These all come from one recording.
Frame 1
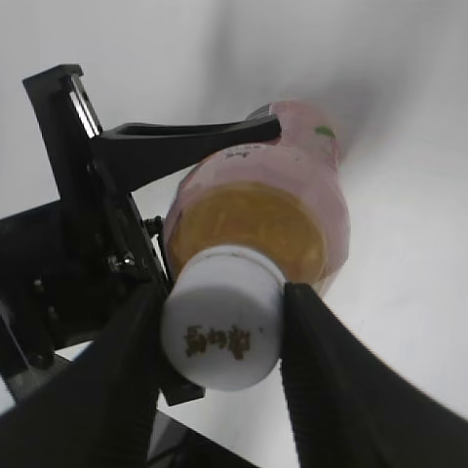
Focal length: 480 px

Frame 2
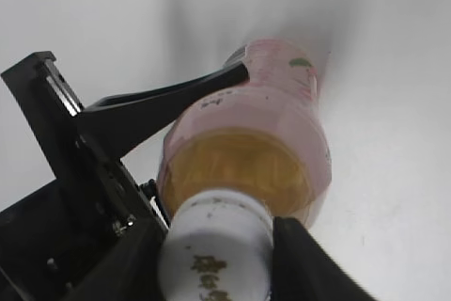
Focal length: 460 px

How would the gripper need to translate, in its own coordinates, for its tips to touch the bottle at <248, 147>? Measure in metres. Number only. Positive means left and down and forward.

(-0.010, -0.017, +0.030)

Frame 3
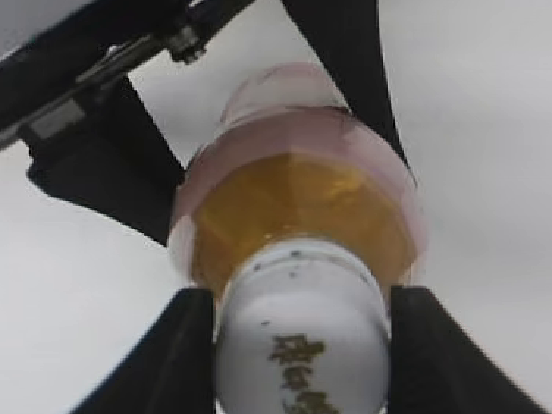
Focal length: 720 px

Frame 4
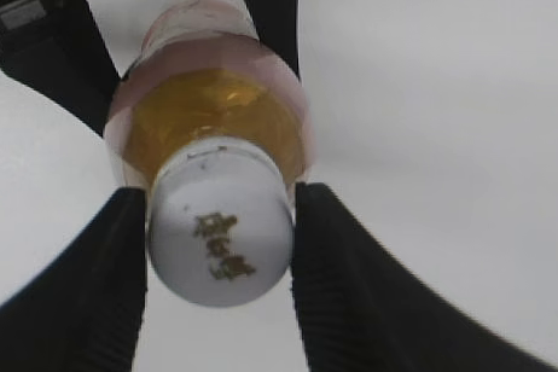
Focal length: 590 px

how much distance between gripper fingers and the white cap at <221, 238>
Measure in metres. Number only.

0.009

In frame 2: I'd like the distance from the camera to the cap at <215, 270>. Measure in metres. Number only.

0.111

